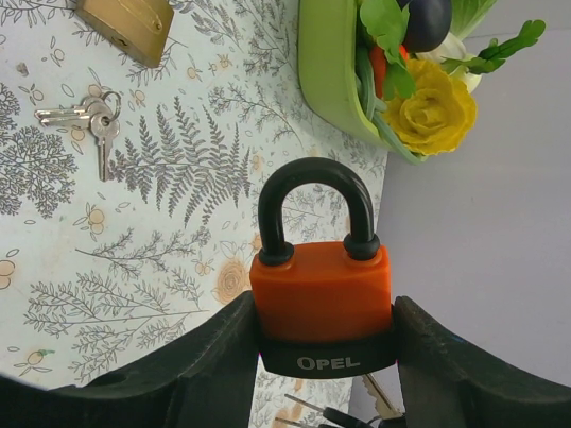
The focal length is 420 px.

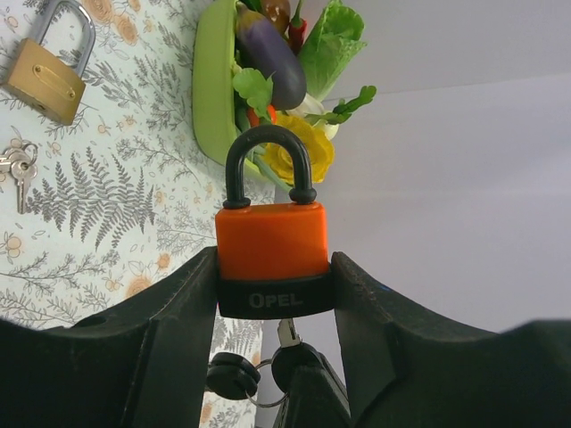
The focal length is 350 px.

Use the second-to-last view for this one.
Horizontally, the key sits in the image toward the left.
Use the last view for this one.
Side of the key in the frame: left.
